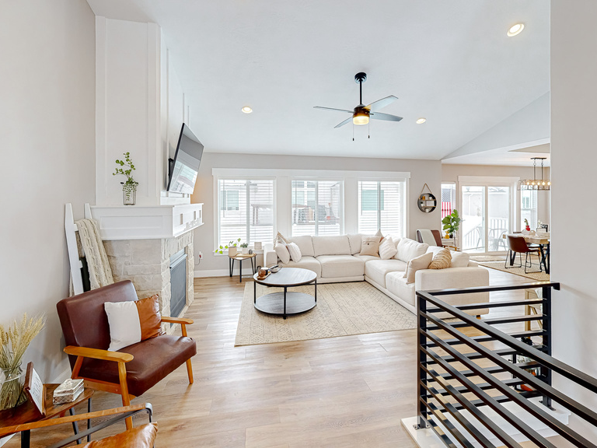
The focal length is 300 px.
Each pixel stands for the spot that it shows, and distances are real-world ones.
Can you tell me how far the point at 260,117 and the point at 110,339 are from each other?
3632mm

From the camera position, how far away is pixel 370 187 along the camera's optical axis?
22.1 feet

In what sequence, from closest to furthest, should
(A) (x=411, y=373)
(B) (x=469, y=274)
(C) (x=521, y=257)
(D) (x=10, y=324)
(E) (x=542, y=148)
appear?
(D) (x=10, y=324), (A) (x=411, y=373), (B) (x=469, y=274), (E) (x=542, y=148), (C) (x=521, y=257)

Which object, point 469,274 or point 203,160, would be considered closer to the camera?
point 469,274

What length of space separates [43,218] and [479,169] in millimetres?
8878

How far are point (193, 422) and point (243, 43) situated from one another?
11.1ft

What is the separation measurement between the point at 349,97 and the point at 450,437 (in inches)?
156

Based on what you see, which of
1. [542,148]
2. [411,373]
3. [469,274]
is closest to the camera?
[411,373]

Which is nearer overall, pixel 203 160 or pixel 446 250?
pixel 446 250

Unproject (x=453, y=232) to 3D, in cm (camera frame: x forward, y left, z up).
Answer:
(713, -373, -20)

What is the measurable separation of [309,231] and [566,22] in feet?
17.4

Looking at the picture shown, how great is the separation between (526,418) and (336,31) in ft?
11.4

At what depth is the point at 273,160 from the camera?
6.28 m

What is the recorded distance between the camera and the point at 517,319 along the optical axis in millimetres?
1553

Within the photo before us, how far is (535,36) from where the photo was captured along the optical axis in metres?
3.23

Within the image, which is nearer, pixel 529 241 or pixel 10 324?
pixel 10 324

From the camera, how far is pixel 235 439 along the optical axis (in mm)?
1830

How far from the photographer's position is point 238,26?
2.96m

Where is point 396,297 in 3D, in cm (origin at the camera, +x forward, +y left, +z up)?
(427, -140, -104)

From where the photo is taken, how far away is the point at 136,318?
231 cm

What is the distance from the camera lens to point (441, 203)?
7.81 meters

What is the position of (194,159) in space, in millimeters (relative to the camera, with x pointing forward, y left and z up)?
(3951, 1312, 828)

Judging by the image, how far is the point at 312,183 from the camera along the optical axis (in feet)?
21.5
